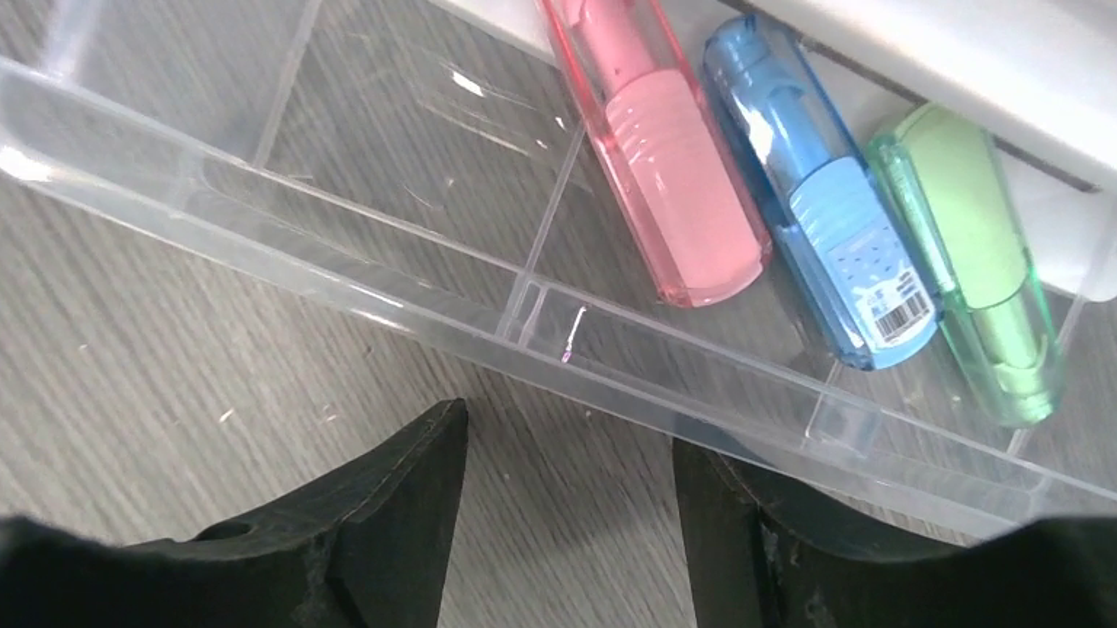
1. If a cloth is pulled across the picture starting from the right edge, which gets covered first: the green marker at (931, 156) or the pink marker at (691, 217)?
The green marker
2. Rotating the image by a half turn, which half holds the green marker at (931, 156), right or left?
Left
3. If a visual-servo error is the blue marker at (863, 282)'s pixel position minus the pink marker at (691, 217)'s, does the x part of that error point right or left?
Right
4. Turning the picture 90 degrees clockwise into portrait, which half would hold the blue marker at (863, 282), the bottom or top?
Bottom
